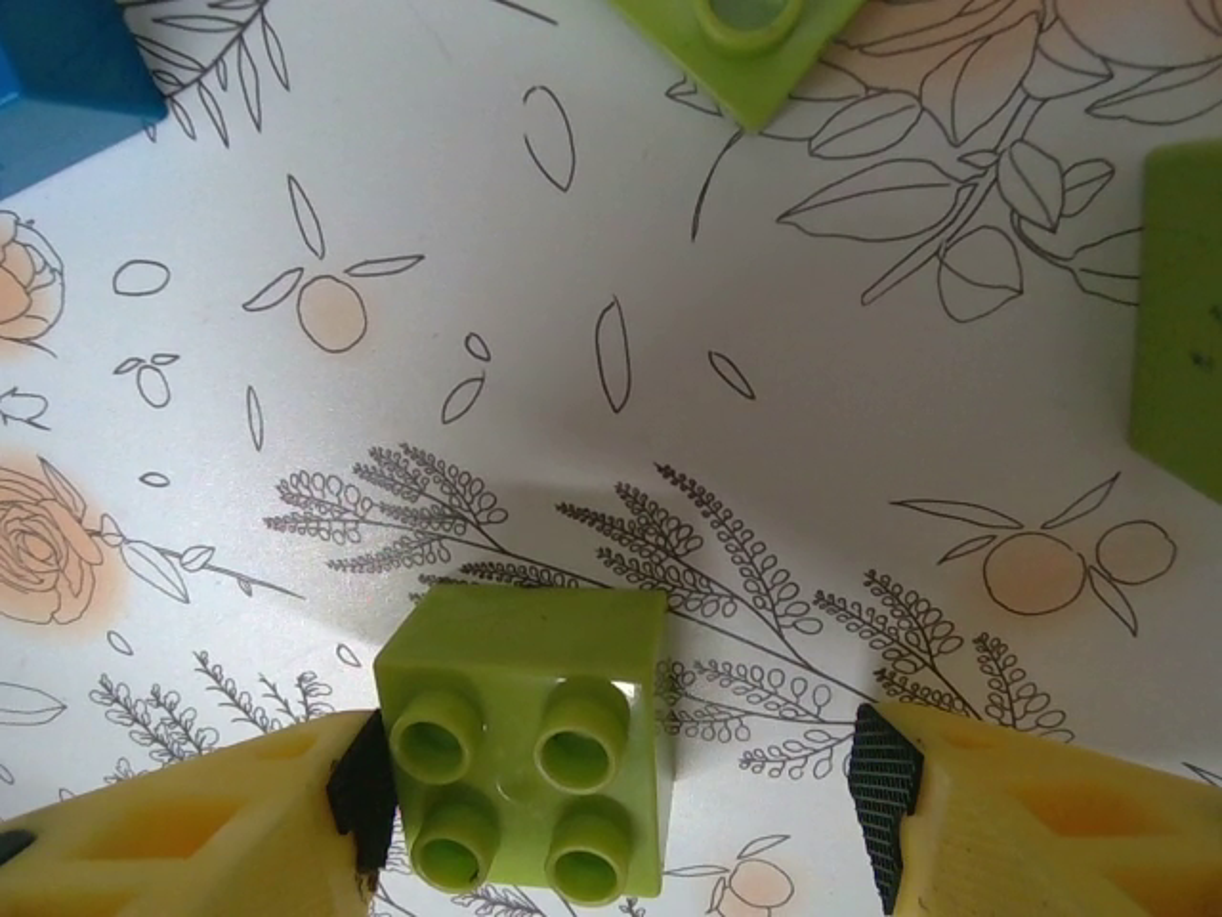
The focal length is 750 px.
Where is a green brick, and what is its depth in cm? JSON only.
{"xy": [1177, 377], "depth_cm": 7.1}
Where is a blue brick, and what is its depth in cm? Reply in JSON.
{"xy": [79, 90], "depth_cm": 7.4}
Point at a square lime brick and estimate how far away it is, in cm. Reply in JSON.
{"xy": [749, 48], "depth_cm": 6.3}
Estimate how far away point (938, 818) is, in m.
0.072
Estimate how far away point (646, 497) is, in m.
0.092
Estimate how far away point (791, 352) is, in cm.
8.4
